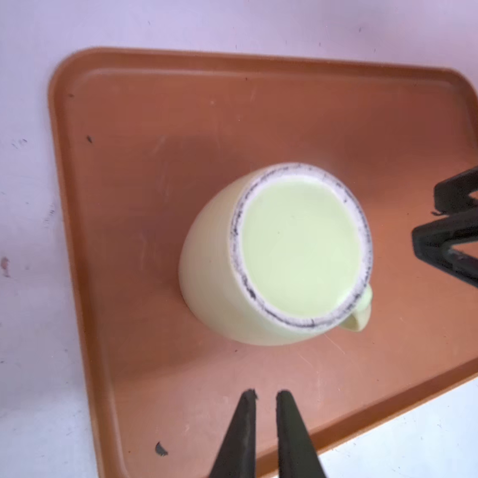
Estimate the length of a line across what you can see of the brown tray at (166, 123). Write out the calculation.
Physical size ≈ 27.4 cm
Edge pixels: (269, 57), (323, 449)
Size in pixels = √((323 − 269)² + (449 − 57)²) = 396 px
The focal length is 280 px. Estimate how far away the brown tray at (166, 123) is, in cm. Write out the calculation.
Depth = focal length × physical size ÷ size in pixels = 280 × 27.4 ÷ 396 = 19.4 cm
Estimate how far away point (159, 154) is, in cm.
19.1
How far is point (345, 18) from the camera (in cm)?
26.6
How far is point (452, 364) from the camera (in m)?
0.245
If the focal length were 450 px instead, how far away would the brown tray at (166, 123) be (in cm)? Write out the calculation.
Depth = focal length × physical size ÷ size in pixels = 450 × 27.4 ÷ 396 = 31.1 cm
